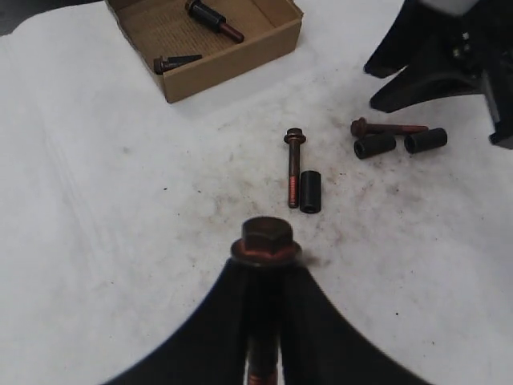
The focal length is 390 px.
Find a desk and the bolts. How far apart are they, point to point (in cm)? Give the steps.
Desk: at (121, 241), depth ≈ 31.8 cm
Bolts: at (294, 164), depth ≈ 34.9 cm
Difference across the image ≈ 15.5 cm
Depth difference = 34.9 - 31.8 = 3.1 cm
Total distance = sqrt(difference across the image^2 + depth difference^2) = sqrt(15.5^2 + 3.1^2) = 15.8 cm
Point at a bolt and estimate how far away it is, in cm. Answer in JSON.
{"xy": [264, 241], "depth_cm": 11.0}
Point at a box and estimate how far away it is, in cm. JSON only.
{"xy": [233, 60], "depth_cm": 38.2}
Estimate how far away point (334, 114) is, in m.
0.39
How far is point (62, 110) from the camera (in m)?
0.37
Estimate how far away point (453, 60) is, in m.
0.23
